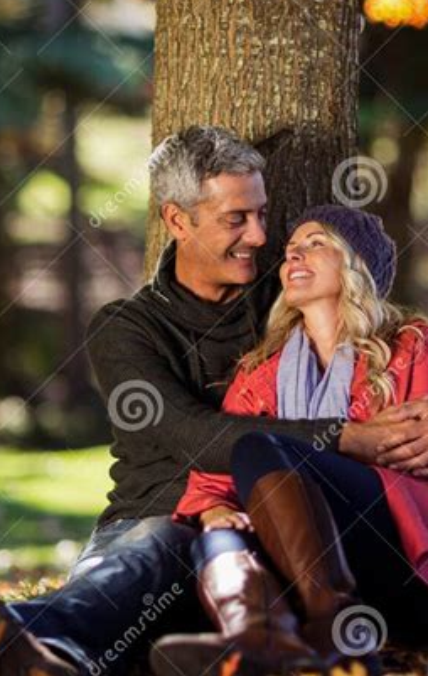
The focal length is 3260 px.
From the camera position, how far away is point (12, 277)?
135 feet

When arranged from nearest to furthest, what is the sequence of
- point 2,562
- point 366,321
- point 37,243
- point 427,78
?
point 366,321 → point 2,562 → point 427,78 → point 37,243

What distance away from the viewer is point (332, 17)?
11.5m

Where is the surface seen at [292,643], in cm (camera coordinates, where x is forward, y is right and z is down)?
(800, 19, 75)

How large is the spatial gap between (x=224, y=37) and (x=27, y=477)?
14973 millimetres

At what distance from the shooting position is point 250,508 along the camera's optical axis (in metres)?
8.65

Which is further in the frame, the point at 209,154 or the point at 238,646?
the point at 209,154

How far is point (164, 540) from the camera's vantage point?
956 cm

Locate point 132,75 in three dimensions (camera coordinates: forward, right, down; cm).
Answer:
(3333, -84, -269)

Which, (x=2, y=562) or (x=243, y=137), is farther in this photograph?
(x=2, y=562)

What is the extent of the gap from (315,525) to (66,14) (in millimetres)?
28359

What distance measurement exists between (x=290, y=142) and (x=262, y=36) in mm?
383

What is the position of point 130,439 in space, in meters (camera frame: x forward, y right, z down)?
(10.39, -0.27, 0.32)

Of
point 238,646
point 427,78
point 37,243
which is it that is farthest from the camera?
point 37,243

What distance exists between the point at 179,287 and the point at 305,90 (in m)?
1.04

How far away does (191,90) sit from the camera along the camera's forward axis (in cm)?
1149

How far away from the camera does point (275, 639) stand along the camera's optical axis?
26.3 ft

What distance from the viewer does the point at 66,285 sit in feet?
133

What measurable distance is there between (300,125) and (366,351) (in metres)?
1.80

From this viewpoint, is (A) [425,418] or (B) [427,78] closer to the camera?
(A) [425,418]

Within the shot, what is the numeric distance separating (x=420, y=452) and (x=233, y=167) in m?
1.60

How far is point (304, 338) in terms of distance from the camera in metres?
9.95

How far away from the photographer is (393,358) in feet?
32.3
